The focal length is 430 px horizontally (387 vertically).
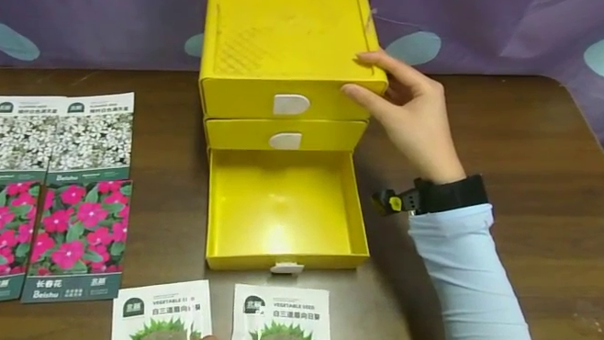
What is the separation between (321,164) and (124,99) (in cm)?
32.9

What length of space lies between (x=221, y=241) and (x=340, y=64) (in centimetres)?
28.3

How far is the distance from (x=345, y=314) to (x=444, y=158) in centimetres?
23.7

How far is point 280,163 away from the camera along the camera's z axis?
2.001 feet

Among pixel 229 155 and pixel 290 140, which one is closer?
pixel 290 140

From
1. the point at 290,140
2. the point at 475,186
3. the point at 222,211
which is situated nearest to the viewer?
the point at 475,186

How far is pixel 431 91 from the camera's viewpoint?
0.424 meters

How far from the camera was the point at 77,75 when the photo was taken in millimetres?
673

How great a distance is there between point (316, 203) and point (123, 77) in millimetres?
388

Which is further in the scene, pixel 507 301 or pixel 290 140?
pixel 290 140

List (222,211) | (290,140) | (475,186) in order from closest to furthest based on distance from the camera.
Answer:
1. (475,186)
2. (290,140)
3. (222,211)

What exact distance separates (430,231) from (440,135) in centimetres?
10.0

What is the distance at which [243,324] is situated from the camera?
49.5cm

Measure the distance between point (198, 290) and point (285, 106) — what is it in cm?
26.1

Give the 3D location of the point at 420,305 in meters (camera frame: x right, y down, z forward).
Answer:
(0.140, 0.178, 0.548)

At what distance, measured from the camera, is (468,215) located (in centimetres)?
40.6

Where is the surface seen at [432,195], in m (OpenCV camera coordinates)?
(0.118, 0.025, 0.410)

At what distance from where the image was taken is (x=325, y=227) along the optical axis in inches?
22.61

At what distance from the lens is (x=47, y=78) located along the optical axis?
0.663 m

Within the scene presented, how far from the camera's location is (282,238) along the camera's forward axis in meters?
0.563

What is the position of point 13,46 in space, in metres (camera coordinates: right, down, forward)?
(-0.445, -0.211, 0.610)

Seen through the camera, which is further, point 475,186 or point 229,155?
point 229,155

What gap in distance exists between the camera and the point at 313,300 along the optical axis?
52.3 cm
